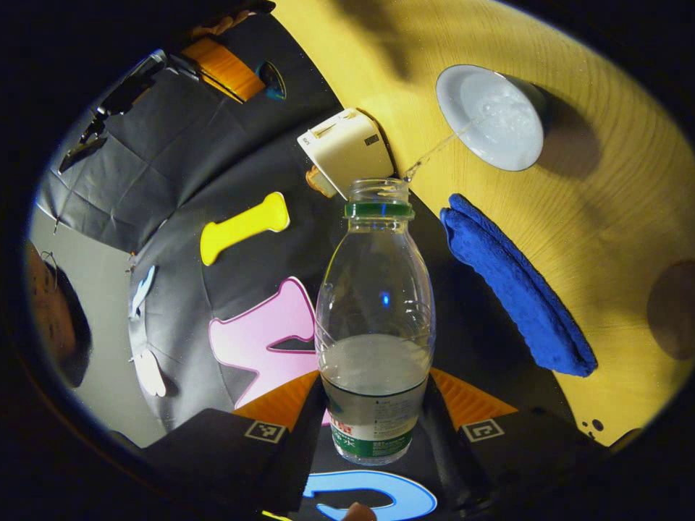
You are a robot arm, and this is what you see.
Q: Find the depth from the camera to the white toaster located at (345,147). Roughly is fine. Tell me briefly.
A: Approximately 425 mm.
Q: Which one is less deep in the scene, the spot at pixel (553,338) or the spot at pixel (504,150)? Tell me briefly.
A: The spot at pixel (504,150), it seems.
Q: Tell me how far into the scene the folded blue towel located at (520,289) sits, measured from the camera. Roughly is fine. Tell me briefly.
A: About 251 mm from the camera.
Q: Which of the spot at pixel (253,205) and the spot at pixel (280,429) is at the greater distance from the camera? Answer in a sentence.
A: The more distant is the spot at pixel (253,205).
